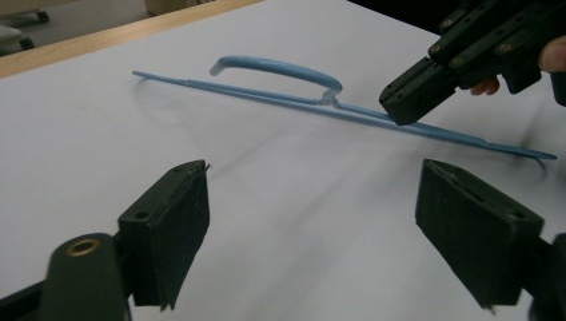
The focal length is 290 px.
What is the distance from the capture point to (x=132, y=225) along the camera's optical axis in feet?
0.211

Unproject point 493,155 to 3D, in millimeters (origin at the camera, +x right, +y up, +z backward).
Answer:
(188, 4, -257)

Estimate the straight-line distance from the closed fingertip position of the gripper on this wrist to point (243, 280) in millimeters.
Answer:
92

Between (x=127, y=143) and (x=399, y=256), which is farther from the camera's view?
(x=127, y=143)

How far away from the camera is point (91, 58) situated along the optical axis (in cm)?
32.4

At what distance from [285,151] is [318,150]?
2.9 centimetres

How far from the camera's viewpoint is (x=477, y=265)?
0.240 ft

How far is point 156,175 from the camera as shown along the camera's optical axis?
0.716 ft

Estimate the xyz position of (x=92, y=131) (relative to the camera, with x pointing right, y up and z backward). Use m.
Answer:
(-0.163, 0.025, -0.245)

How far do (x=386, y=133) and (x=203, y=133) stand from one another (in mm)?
167

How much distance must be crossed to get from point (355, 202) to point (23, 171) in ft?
0.809

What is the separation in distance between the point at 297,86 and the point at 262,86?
0.037 metres

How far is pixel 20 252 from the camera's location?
0.567ft

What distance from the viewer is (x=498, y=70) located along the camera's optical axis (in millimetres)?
157

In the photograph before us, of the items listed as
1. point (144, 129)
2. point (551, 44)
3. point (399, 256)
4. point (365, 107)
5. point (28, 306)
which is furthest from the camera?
point (365, 107)

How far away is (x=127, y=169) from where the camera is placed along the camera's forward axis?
22.1cm

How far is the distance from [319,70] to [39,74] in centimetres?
29.7

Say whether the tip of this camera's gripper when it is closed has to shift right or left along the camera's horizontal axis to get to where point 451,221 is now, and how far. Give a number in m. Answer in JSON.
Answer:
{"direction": "right", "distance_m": 0.038}

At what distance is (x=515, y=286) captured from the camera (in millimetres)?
68

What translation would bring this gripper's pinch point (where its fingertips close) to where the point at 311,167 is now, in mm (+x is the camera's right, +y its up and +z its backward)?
(13, 2, -121)

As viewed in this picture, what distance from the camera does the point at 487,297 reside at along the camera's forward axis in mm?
70

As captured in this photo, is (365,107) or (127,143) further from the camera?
(365,107)

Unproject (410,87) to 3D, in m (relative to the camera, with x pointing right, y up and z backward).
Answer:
(0.080, 0.046, -0.182)

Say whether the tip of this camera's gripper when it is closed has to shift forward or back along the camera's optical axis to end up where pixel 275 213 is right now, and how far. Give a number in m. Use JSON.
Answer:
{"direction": "forward", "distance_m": 0.090}

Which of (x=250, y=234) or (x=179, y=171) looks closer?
(x=179, y=171)

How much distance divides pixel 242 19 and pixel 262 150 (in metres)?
0.269

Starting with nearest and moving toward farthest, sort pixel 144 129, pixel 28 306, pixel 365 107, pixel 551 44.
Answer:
pixel 28 306 < pixel 551 44 < pixel 144 129 < pixel 365 107
